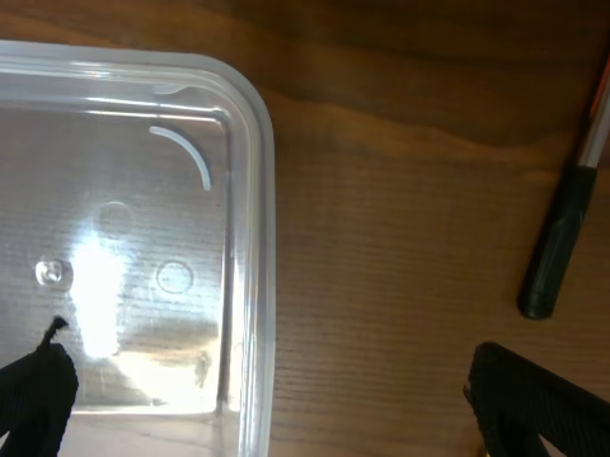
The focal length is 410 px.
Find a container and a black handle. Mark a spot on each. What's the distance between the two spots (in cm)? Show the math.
Container: pixel (70, 166), depth ≈ 19.3 cm
Black handle: pixel (569, 205), depth ≈ 20.5 cm
Difference in the image plane ≈ 24.5 cm
Depth difference = 20.5 - 19.3 = 1.2 cm
Distance = √(difference in the image plane² + depth difference²) = √(24.5² + 1.2²) = 24.5 cm
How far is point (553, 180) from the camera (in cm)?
21.0
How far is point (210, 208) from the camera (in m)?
0.20
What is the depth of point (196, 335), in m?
0.22
